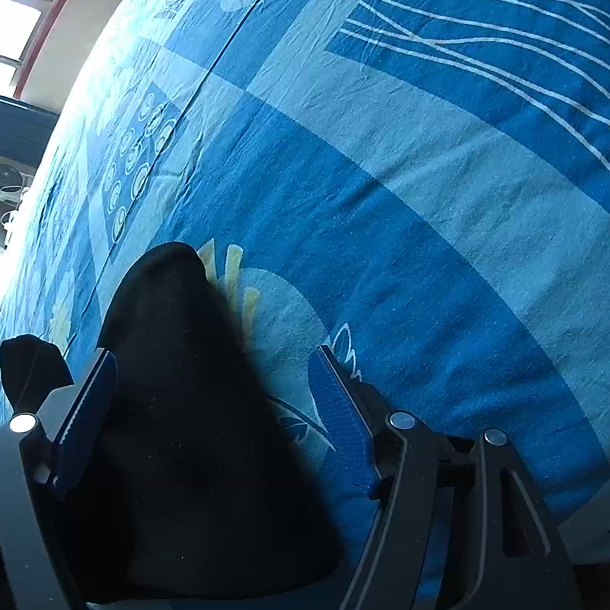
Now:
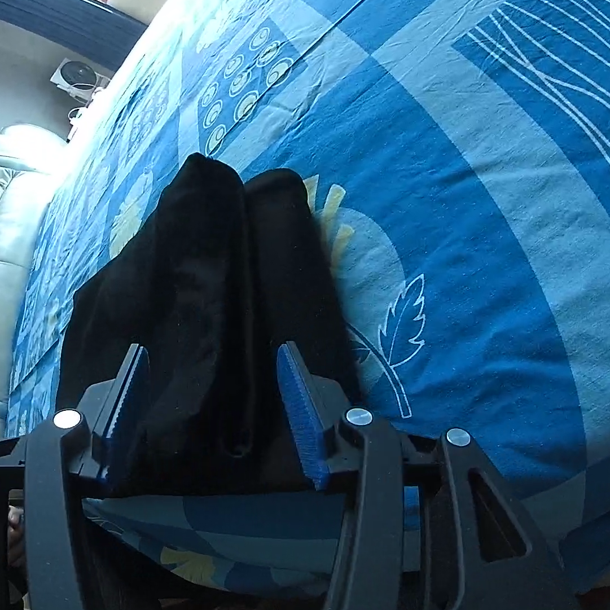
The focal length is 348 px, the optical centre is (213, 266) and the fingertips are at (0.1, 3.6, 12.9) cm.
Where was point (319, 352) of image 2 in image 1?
[254, 438]
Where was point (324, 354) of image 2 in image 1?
[260, 438]
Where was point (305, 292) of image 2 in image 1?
[216, 377]
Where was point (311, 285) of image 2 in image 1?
[226, 366]
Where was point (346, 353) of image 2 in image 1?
[281, 433]
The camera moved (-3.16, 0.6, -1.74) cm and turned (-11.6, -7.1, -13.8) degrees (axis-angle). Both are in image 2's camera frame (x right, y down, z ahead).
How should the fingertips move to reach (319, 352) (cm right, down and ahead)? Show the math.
In image 1: (254, 438)
Lens distortion: too large to triangulate
Depth by eye ≈ 14.0 cm
Right of the camera ≈ 4.5 cm
Down from the camera ≈ 3.7 cm
Offset = (right, down, depth) − fingertips = (4.5, 3.7, 14.0) − (0.1, 3.6, 12.9) = (4.4, 0.1, 1.1) cm
Would closing now pinch that exact spot? maybe
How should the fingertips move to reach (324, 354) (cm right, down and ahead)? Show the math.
In image 1: (260, 438)
Lens distortion: too large to triangulate
Depth by eye ≈ 13.9 cm
Right of the camera ≈ 4.7 cm
Down from the camera ≈ 3.7 cm
Offset = (right, down, depth) − fingertips = (4.7, 3.7, 13.9) − (0.1, 3.6, 12.9) = (4.6, 0.1, 1.0) cm
Would closing now pinch that exact spot? maybe
